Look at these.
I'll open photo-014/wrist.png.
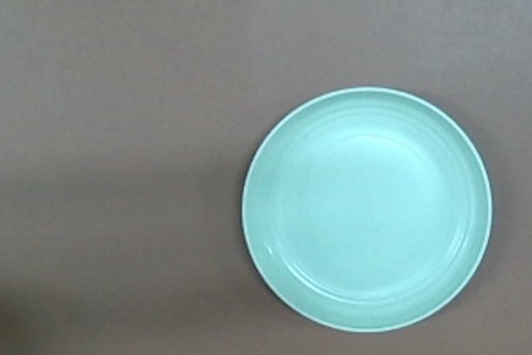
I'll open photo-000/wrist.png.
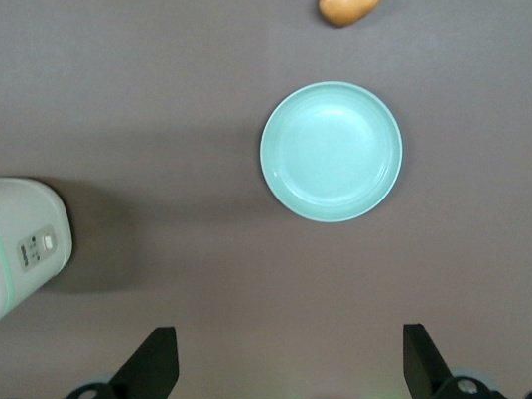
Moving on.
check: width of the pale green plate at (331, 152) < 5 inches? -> no
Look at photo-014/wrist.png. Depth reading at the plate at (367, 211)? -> 22.0 inches
